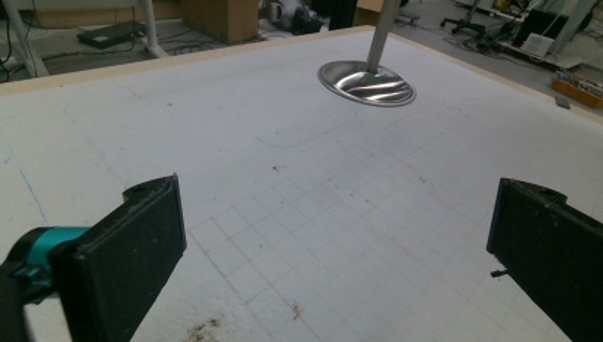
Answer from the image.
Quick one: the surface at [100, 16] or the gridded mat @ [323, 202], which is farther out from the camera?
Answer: The surface at [100, 16].
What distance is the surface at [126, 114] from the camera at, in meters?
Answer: Approximately 0.337 meters.
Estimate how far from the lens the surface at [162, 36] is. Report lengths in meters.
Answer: Approximately 2.184 meters.
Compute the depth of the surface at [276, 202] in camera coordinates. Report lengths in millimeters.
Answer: Approximately 268 millimeters.
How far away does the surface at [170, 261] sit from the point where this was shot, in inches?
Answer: Approximately 3.1 inches.
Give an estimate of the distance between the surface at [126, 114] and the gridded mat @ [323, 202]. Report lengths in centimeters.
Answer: Approximately 23.0 centimeters.
